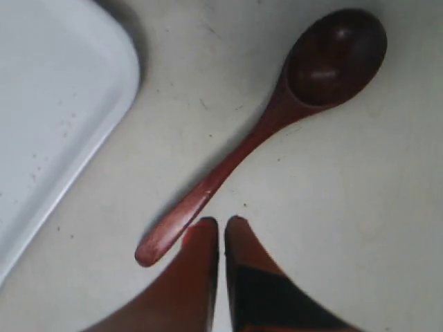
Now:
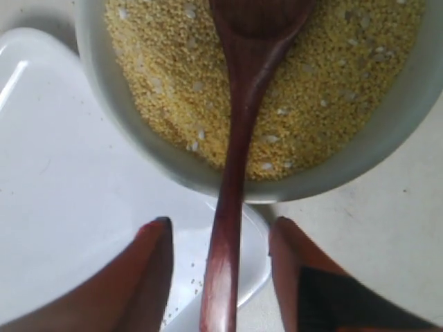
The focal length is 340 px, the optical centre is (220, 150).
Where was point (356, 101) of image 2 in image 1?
out of view
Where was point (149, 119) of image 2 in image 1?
out of view
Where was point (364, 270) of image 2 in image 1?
[228, 86]
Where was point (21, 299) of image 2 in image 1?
out of view
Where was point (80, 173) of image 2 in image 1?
out of view
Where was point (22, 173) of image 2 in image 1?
out of view
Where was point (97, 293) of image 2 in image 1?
on the gripper
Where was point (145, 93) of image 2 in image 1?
out of view
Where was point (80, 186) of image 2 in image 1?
out of view
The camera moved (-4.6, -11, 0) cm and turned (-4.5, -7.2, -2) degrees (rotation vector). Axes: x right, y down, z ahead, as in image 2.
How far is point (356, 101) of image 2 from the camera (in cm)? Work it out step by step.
Same point in image 1: out of view, so can't triangulate
Depth by eye ≈ 12.0 cm
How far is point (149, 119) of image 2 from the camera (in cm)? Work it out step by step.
Same point in image 1: out of view, so can't triangulate
Depth by eye ≈ 13.3 cm
